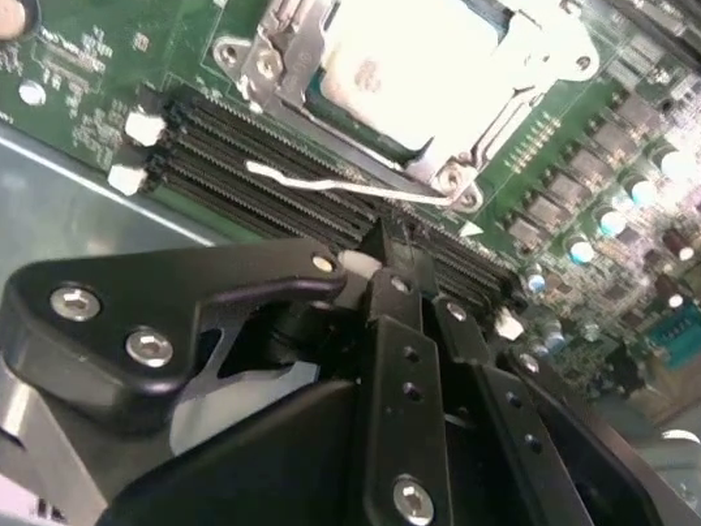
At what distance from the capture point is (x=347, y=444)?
0.244 ft

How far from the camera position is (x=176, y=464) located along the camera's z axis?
0.202 ft

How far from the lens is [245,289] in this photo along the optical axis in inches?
3.58

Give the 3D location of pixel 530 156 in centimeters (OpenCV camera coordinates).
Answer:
(6.1, -3.6, 17.5)

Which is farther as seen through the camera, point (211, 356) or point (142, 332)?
point (211, 356)

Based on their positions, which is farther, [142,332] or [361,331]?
[361,331]

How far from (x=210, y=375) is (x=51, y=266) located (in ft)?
0.11

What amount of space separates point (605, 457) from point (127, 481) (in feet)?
0.27

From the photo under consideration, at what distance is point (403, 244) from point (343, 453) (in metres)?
0.08

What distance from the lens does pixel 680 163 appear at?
165 millimetres

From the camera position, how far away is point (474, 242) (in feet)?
0.65

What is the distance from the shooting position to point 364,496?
0.197 ft

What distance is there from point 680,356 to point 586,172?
0.314ft

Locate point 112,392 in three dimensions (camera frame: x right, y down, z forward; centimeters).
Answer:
(-3.0, 1.6, 6.4)

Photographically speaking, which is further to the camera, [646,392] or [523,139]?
[646,392]

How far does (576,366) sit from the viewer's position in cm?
22.9

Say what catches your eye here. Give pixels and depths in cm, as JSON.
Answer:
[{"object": "cpu cover", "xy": [297, 46], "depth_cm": 15.4}, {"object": "thin locking lever", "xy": [336, 185], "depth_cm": 18.5}]

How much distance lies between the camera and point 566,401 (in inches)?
4.18
